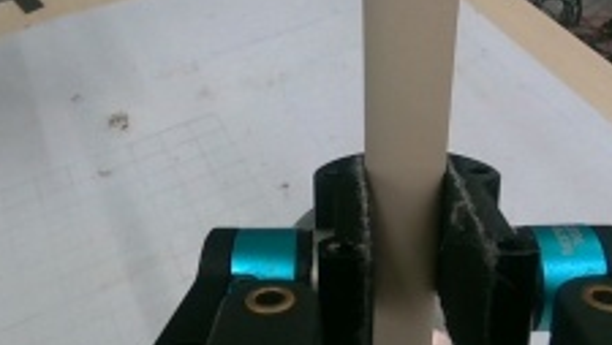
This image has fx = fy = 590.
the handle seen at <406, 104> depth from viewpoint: 0.092 m
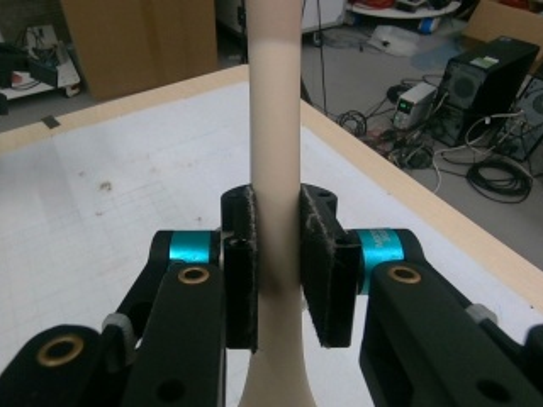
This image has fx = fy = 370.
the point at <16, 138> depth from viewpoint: 0.614 m
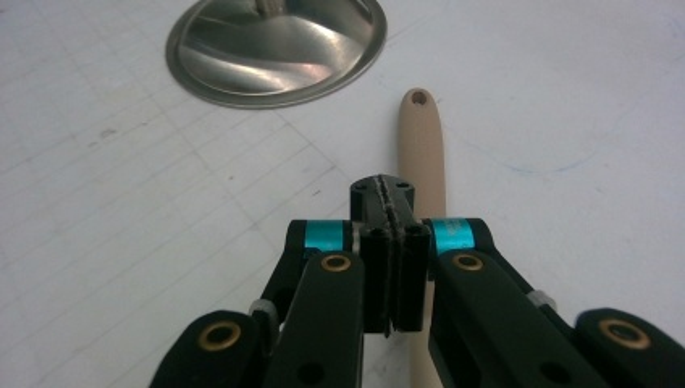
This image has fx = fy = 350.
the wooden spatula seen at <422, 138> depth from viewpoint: 0.166 m
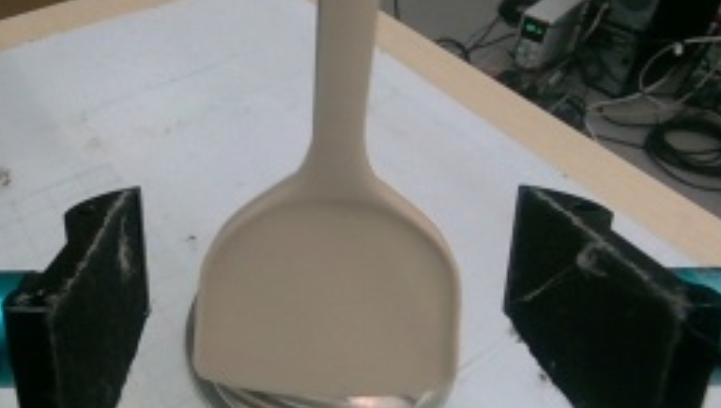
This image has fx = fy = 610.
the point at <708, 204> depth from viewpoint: 1.419 m
